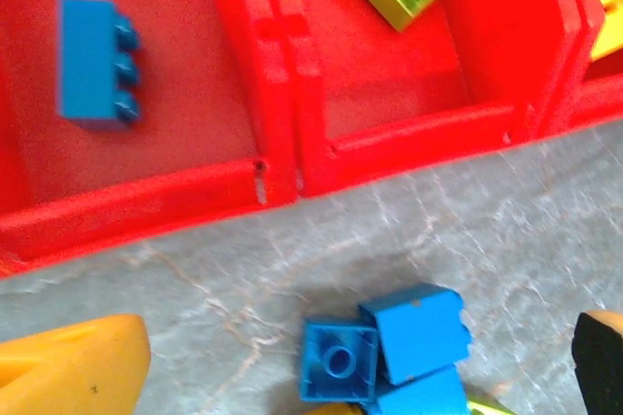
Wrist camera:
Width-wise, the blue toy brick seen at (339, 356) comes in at 3.2 centimetres.
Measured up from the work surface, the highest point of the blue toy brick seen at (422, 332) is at 3.2 centimetres.
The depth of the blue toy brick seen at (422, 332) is 19.3 centimetres.
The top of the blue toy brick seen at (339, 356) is 2.4 centimetres above the work surface.
